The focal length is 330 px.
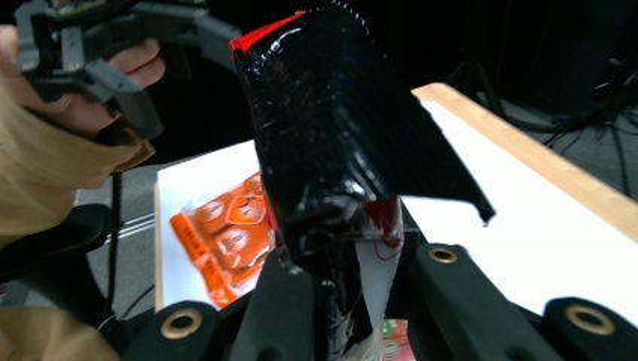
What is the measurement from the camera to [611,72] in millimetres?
1368

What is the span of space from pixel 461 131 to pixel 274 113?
52.8 cm

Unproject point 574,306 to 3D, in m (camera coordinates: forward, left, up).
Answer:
(0.060, -0.047, -0.023)

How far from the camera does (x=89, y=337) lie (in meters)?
0.359

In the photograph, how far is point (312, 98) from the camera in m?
0.063

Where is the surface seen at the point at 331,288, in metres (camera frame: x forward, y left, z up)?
(0.066, -0.003, -0.022)

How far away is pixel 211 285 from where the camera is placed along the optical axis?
1.238 ft

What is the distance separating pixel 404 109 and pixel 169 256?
1.422 ft

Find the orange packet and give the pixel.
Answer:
(229,232)

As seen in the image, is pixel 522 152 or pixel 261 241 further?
pixel 522 152

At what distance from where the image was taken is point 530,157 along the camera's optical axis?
0.479 metres

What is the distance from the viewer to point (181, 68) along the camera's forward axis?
0.269 meters

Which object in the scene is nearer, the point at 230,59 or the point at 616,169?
the point at 230,59

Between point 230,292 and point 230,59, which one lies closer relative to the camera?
point 230,59

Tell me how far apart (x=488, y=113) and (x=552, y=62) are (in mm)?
1106

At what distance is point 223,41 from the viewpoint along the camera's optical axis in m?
0.191

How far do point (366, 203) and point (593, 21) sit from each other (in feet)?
5.481

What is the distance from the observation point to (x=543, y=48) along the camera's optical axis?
133.8 cm
